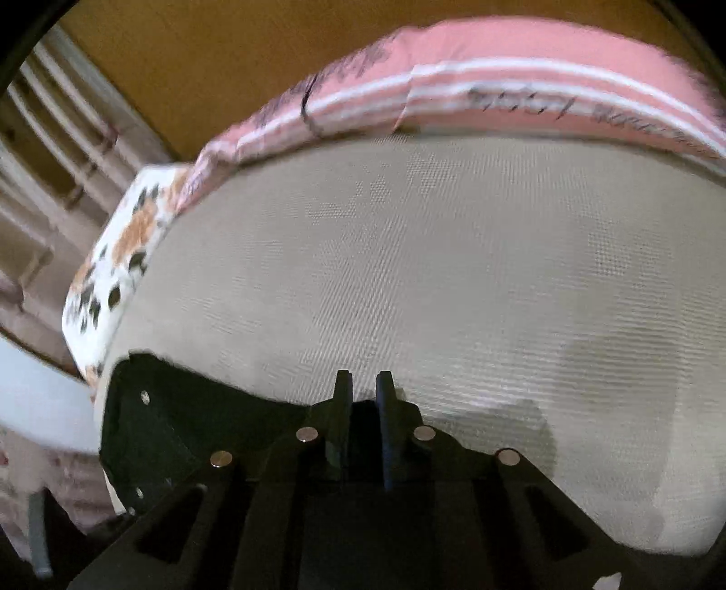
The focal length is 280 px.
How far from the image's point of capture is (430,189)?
0.205m

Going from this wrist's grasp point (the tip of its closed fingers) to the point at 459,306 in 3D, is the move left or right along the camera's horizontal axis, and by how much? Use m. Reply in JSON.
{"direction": "right", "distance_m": 0.056}

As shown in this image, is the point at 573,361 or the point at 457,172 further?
the point at 457,172

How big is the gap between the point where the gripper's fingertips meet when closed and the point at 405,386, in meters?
0.031

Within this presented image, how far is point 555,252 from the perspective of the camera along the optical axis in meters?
0.139

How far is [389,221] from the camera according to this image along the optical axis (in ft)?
0.683

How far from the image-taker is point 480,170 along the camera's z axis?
7.56 inches

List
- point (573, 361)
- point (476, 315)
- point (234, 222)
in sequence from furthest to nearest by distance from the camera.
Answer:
1. point (234, 222)
2. point (476, 315)
3. point (573, 361)

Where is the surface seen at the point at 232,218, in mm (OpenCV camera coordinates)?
(-177, -126, 346)

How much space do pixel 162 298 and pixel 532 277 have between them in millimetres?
460

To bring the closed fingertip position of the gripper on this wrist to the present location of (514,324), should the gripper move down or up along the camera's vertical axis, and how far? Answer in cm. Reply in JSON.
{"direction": "up", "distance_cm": 2.8}

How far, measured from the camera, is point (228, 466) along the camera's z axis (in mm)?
65

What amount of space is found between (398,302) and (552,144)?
203mm

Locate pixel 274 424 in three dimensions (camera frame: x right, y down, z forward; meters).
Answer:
(-0.052, 0.070, 0.155)

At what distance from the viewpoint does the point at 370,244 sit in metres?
0.205

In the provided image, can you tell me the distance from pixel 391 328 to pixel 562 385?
0.104m

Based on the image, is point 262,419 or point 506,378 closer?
point 506,378

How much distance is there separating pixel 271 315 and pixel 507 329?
172 mm

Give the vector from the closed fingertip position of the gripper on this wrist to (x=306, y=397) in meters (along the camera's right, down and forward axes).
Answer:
(-0.036, 0.020, 0.042)

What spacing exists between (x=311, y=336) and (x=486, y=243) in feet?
0.435

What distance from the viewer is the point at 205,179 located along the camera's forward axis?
0.432 meters

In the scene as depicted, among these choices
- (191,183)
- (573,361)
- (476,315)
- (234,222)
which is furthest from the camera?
(191,183)

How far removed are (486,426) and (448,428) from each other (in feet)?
0.063

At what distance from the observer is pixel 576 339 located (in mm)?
114

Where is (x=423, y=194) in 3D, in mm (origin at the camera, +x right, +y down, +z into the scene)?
(51, -92, 206)

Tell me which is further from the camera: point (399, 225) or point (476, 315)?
point (399, 225)

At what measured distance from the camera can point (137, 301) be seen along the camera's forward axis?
1.385 feet
